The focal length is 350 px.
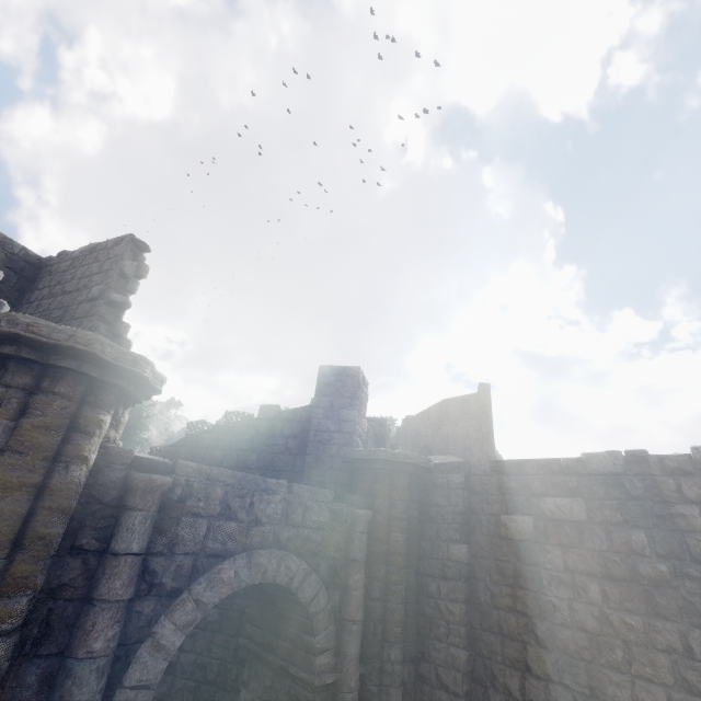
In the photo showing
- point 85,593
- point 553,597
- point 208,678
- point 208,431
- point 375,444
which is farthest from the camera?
point 375,444

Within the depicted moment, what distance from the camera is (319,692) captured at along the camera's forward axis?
6.12 metres

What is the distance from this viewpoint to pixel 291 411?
1061 cm

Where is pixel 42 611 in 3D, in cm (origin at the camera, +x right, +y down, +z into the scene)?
(-341, 289, 388)

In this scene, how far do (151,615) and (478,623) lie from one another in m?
5.98

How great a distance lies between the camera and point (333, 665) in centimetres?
630

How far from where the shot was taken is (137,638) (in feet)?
14.6

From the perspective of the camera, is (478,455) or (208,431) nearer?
(208,431)

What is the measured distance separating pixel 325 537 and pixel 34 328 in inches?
229

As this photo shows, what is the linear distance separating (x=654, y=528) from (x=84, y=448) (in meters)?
8.43

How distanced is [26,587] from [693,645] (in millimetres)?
8436

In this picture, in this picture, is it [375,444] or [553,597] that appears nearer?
[553,597]

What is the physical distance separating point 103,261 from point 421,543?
10.1 meters

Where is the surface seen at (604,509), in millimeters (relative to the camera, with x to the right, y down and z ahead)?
(4513, 2836, 6238)

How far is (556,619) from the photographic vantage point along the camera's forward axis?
610cm

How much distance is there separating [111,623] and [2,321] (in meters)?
3.69

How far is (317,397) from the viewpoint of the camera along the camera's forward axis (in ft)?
33.8

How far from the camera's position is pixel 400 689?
266 inches

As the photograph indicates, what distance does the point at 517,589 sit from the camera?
6691 mm

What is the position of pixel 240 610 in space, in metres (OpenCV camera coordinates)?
(-2.70, 6.38, 8.60)

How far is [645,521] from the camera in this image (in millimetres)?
5789

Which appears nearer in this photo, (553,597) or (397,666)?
(553,597)

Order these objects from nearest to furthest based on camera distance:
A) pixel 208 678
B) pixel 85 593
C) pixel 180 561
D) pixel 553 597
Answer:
pixel 85 593, pixel 180 561, pixel 553 597, pixel 208 678
